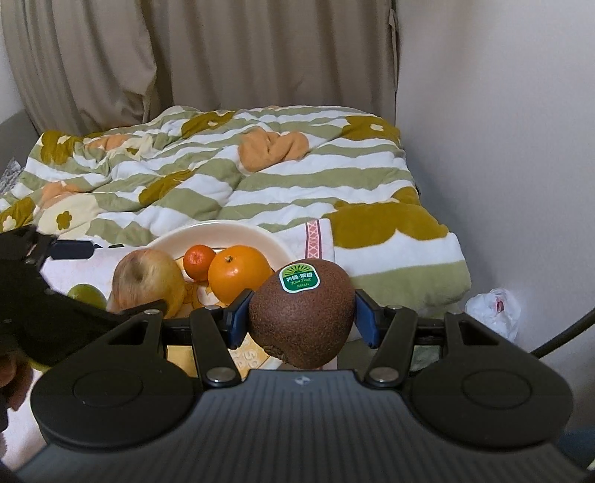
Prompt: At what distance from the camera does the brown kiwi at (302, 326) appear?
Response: 10.7 centimetres

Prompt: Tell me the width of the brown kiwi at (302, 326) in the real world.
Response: 4.5 centimetres

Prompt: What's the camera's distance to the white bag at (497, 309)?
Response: 48.2 centimetres

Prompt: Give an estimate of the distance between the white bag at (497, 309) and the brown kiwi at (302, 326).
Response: 58.7 centimetres

